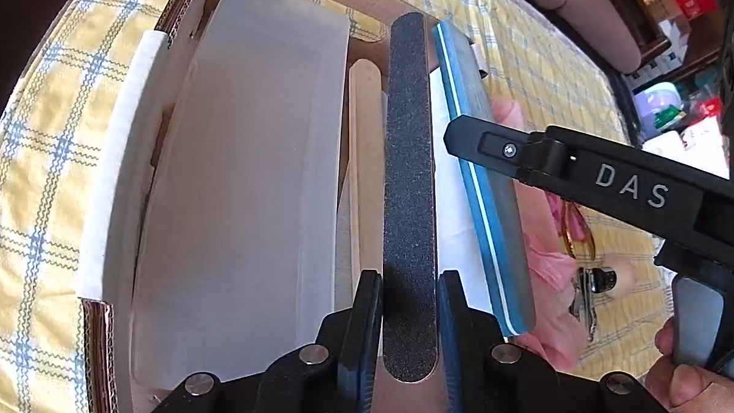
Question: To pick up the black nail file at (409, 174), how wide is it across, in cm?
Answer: 1.8 cm

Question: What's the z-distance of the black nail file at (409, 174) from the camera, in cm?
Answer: 13.8 cm

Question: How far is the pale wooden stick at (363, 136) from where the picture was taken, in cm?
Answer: 20.4 cm

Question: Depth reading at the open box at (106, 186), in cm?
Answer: 7.7 cm

